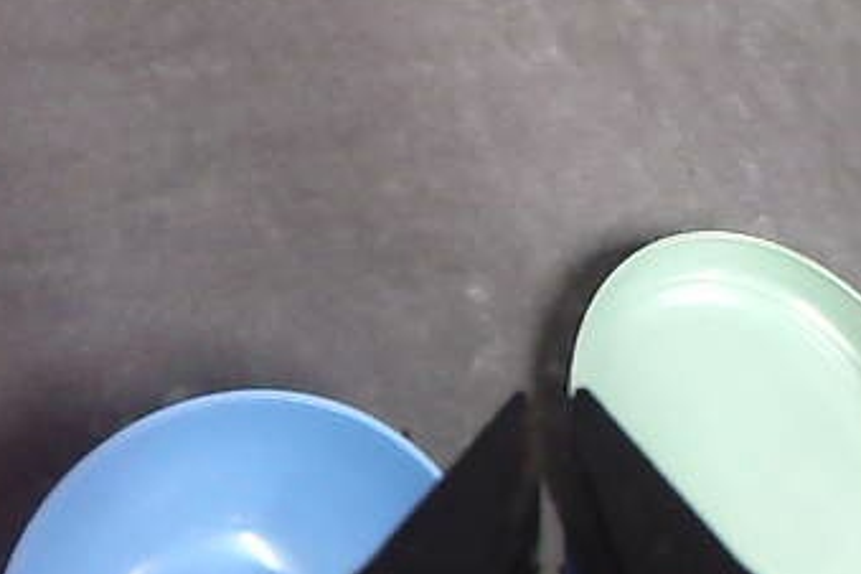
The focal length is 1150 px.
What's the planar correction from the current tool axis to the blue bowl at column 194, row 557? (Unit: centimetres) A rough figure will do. left 11 cm; down 17 cm
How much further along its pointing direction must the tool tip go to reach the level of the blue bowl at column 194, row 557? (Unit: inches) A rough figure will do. about 7 in
